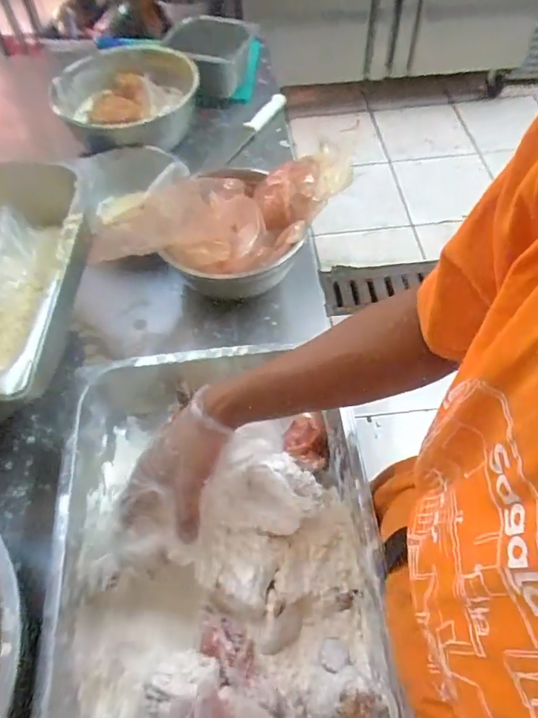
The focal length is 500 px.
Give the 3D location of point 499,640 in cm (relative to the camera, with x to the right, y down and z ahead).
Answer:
(11.5, 14.1, 25.2)

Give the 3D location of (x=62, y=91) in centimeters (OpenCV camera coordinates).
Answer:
(-41.3, -53.3, 100.4)

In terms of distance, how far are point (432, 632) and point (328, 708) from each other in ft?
0.794

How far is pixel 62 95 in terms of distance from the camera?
39.77 inches

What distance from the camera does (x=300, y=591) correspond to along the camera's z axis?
504mm

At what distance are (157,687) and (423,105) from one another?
8.900 feet

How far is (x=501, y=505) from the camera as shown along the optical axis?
251mm

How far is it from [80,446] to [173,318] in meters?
0.295

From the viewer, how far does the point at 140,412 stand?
67.8 cm

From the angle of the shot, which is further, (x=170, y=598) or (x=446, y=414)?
(x=170, y=598)

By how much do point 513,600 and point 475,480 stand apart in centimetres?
6.4

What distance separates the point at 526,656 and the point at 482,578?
0.036 metres

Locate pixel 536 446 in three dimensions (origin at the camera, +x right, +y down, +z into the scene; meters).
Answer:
(0.115, 0.038, 0.217)

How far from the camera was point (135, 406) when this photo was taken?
671 mm

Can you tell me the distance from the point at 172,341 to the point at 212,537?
0.362 meters

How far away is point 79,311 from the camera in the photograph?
0.779m

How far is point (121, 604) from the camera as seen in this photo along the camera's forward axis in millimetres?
565

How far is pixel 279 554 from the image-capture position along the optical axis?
514 mm

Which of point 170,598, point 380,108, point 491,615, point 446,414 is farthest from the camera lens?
point 380,108

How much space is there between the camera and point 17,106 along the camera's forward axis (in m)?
1.366

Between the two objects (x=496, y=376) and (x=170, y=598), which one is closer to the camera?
(x=496, y=376)

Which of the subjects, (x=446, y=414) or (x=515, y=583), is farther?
(x=446, y=414)

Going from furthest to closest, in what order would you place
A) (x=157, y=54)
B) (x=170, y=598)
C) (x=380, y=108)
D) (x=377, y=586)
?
(x=380, y=108) > (x=157, y=54) > (x=170, y=598) > (x=377, y=586)
